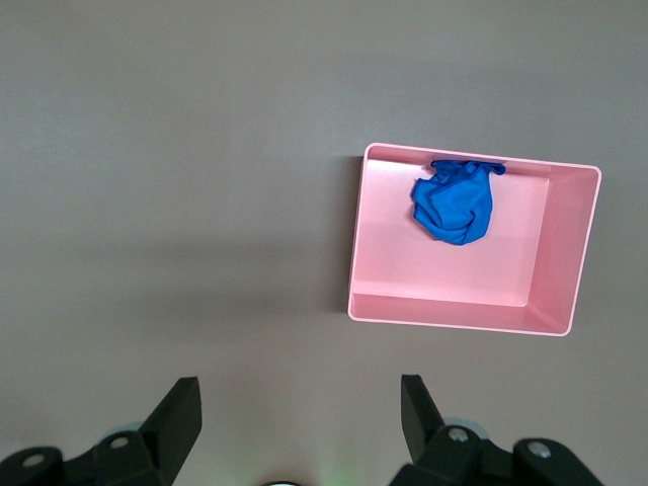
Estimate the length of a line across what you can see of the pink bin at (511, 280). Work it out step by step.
Real size ≈ 32.8 cm
Edges: (355, 230), (585, 254)
Apparent size = √((585 − 355)² + (254 − 230)²) = 231 px
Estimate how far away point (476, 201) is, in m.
0.570
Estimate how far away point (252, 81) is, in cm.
58.5
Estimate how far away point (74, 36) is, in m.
0.568
